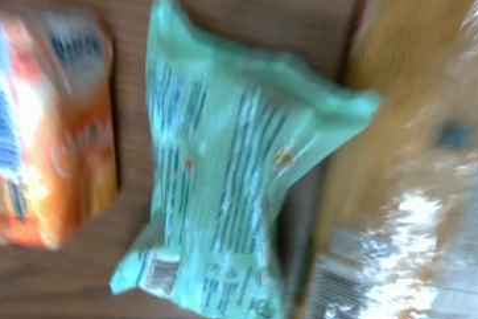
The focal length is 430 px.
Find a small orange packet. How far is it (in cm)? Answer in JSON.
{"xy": [31, 56], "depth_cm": 12.4}
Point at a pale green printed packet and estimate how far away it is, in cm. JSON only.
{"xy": [251, 118], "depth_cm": 13.8}
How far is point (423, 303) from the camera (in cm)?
15.9
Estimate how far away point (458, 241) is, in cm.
14.6
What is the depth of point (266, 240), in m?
0.16
